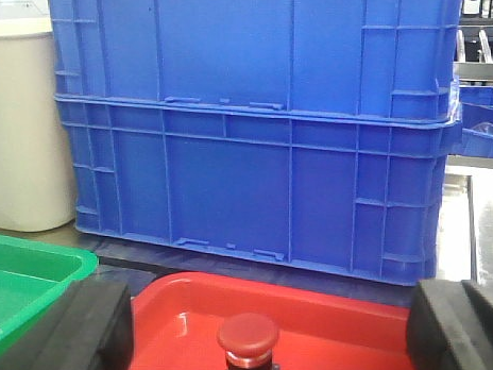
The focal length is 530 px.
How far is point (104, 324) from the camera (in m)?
0.092
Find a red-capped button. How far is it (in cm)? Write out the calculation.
Location: (248, 335)
Opposite edges: (221, 326), (274, 343)
Size in pixels = √((274 - 221)² + (343 - 326)²) = 56 px
Physical size ≈ 3.5 cm
Distance = focal length · physical size / size in pixels = 530 · 3.5 / 56 = 33.1 cm
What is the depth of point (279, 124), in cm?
49.8
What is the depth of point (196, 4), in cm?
49.1
